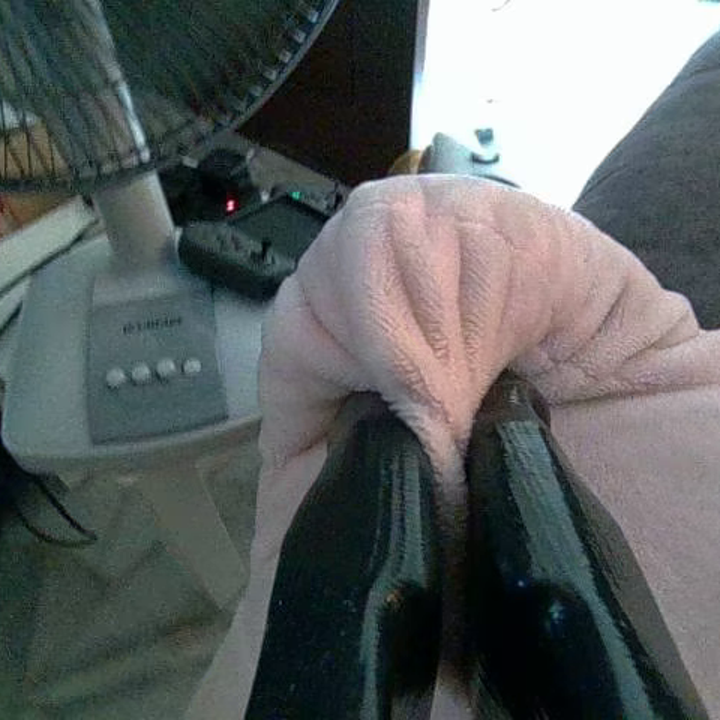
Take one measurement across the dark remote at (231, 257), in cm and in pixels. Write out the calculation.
True span: about 5.2 cm
Endpoints: (219, 285), (244, 232)
Apparent span = sqrt((244 - 219)^2 + (285 - 232)^2) = 59 px
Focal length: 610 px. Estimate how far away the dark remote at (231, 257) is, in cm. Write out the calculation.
Distance = focal length * true span / apparent span = 610 * 5.2 / 59 = 53.8 cm
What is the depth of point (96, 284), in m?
0.520
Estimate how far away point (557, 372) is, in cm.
10.8
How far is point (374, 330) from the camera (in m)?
0.076
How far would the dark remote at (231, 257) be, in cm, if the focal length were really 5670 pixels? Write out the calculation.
Distance = focal length * true span / apparent span = 5670 * 5.2 / 59 = 499.7 cm
